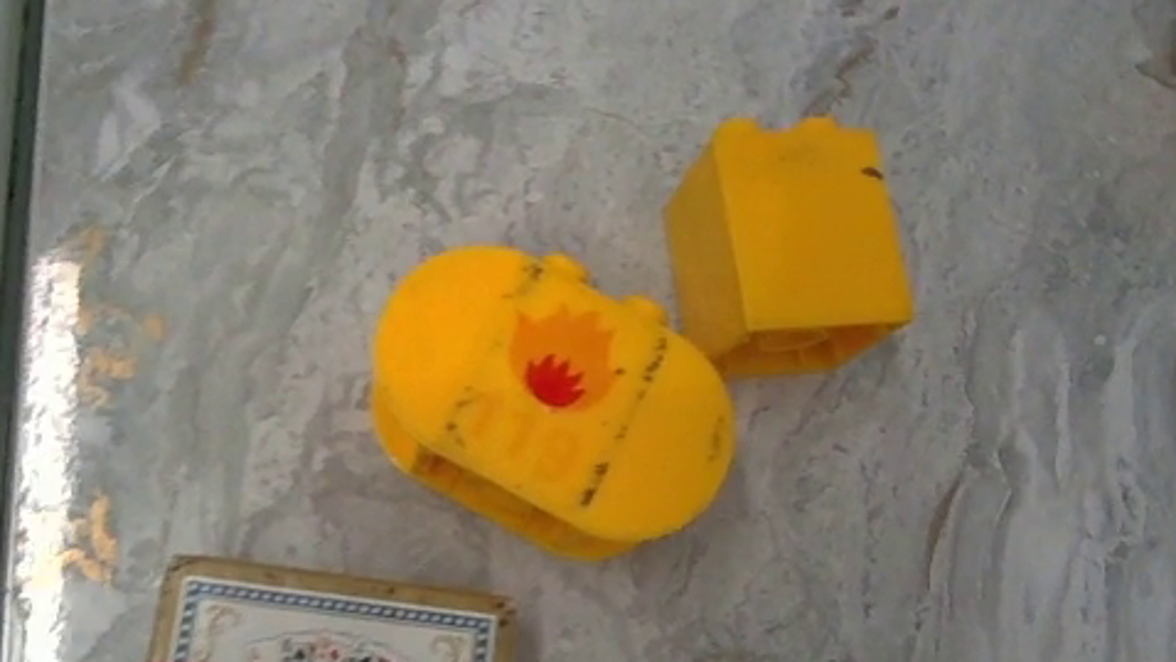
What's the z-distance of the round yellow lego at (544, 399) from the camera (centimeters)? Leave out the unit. 15.9
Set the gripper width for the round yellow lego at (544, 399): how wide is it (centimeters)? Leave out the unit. 6.2
